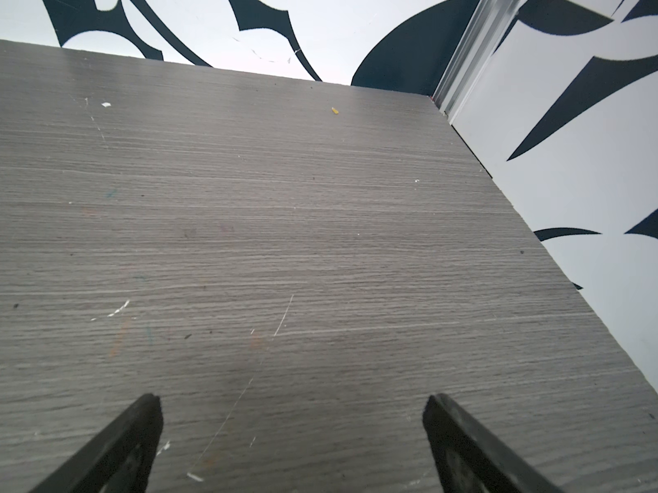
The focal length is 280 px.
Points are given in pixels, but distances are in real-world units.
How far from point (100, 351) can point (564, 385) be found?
0.887ft

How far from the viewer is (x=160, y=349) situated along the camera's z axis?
0.136 meters

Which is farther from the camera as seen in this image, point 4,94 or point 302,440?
point 4,94

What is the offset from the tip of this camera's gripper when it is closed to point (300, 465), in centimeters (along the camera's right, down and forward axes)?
(-0.1, 4.3, 3.2)

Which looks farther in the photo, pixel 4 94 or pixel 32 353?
pixel 4 94

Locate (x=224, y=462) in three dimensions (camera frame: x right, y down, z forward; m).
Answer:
(-0.046, 0.090, 0.117)

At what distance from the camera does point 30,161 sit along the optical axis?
0.603 feet

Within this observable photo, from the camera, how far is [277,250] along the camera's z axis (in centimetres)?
19.4

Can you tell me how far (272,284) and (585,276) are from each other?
1.047 feet

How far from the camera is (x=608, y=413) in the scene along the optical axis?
0.612 ft

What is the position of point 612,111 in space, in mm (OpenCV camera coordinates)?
(258, -116, 291)

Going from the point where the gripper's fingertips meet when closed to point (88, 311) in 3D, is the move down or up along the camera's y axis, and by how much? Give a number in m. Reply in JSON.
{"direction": "up", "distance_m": 0.018}

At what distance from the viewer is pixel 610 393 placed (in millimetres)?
196

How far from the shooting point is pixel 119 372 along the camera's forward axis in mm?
124

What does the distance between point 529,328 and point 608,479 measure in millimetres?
77

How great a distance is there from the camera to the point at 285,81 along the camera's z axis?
361 mm

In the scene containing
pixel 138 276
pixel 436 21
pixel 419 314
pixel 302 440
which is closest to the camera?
pixel 302 440

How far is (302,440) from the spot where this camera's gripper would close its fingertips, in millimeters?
52

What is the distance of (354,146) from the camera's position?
0.305m

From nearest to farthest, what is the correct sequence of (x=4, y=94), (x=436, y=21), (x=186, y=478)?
(x=186, y=478), (x=4, y=94), (x=436, y=21)

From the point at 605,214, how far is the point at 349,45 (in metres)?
0.342

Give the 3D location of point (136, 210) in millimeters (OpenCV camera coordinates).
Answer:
(-138, -24, 182)

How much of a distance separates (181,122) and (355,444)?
28.4 centimetres

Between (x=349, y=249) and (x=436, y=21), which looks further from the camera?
(x=436, y=21)

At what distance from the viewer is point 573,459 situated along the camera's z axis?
0.535 ft

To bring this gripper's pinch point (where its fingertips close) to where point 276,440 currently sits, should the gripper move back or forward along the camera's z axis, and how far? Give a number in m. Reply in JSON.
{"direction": "forward", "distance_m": 0.034}

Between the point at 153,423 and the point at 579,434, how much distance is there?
22.1 cm
